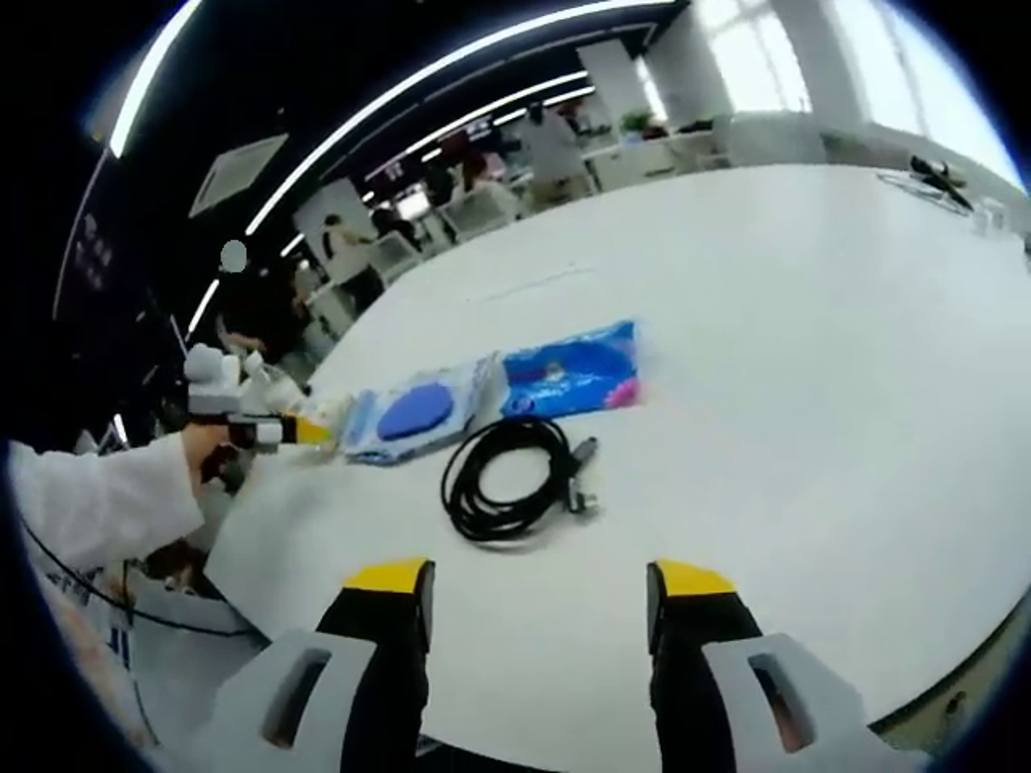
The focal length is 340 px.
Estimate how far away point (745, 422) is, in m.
0.206
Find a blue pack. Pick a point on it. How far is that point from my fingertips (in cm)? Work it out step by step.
Where the fingertips would meet: pixel (561, 541), depth ≈ 12.8 cm
Blue pack: pixel (577, 374), depth ≈ 30.6 cm
Ahead = object depth − fingertip depth = 30.6 − 12.8 = 17.8 cm
Right of the fingertips ≈ 2.9 cm
Down from the fingertips ≈ -8.1 cm
Straight-line distance = √(ahead² + right² + down²) = √(17.8² + 2.9² + (-8.1)²) = 19.8 cm
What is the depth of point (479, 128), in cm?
244.2
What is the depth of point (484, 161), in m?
2.045
